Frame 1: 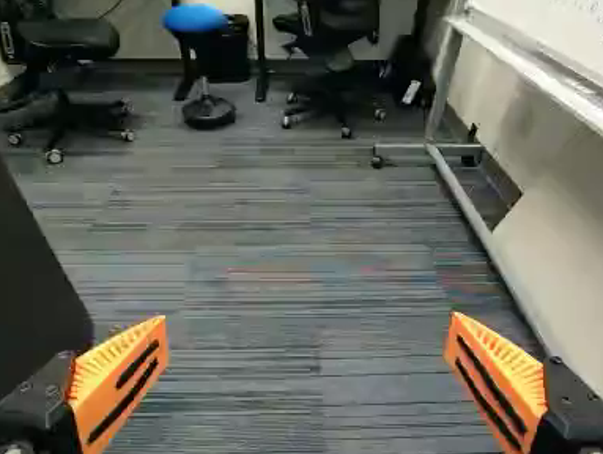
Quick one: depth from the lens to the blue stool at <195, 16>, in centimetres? 187 centimetres.
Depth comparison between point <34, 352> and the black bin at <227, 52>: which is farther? The black bin at <227, 52>.
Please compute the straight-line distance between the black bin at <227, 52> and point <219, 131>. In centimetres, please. 84 centimetres.
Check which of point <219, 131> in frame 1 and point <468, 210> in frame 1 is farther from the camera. Point <219, 131> in frame 1.
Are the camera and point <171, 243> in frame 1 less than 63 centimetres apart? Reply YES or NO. NO.
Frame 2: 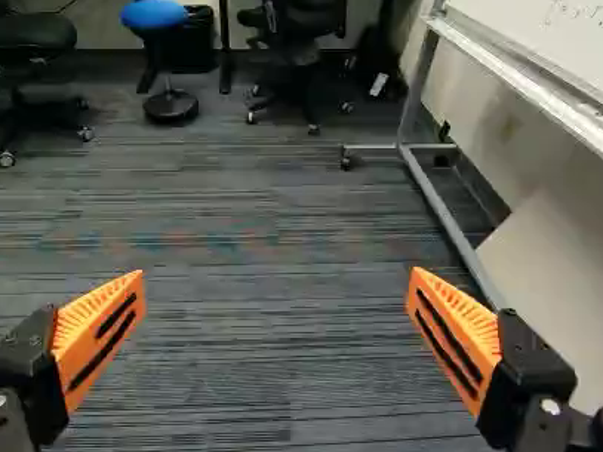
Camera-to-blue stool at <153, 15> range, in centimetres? 151 centimetres.
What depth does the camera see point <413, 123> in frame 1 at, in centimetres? 233 centimetres.
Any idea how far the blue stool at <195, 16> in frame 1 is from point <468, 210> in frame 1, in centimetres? 157 centimetres.
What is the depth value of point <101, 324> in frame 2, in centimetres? 14 centimetres.
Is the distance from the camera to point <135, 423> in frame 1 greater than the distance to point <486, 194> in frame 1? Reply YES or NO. NO.
